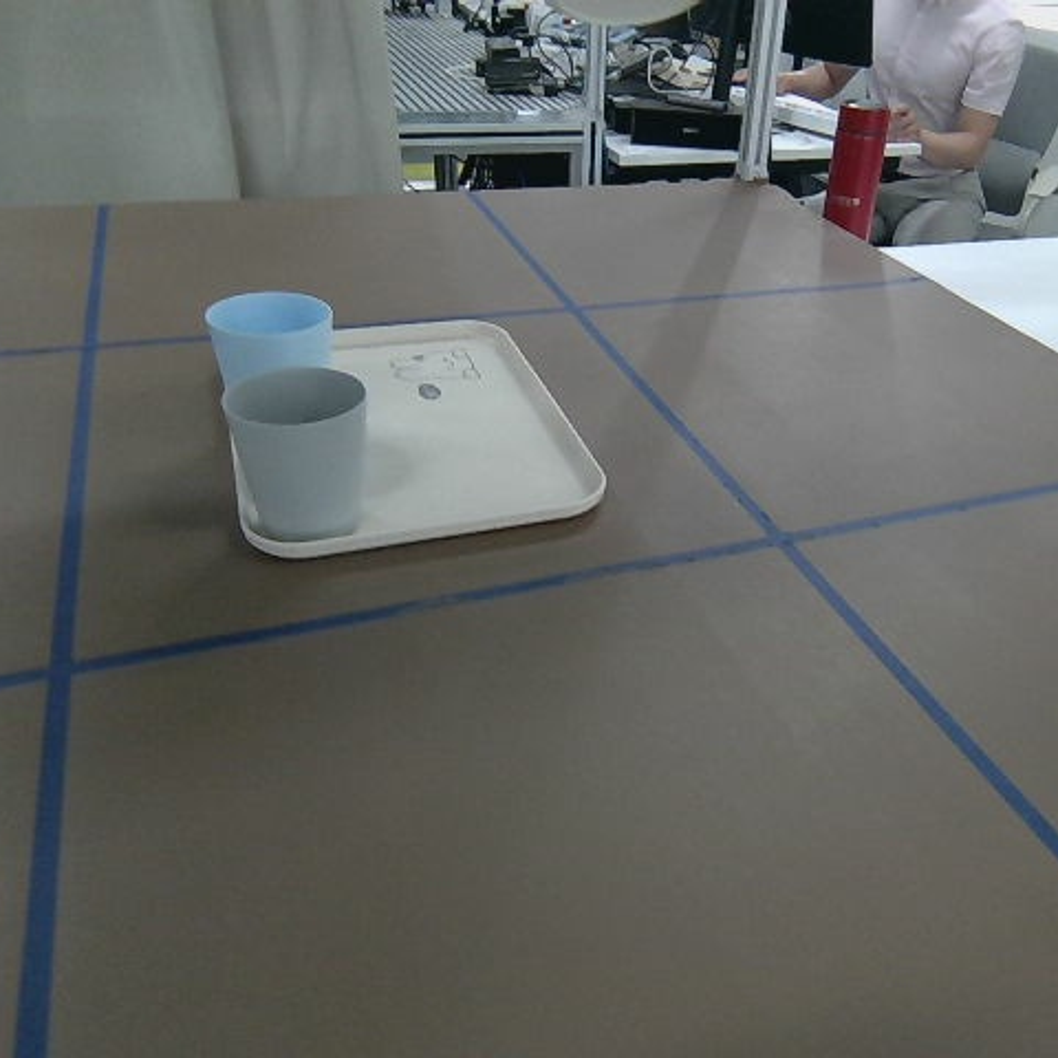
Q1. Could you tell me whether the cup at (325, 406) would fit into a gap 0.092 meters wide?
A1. Yes

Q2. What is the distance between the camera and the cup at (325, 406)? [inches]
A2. 23.6 inches

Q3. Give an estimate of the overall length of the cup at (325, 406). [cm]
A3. 9.9 centimeters

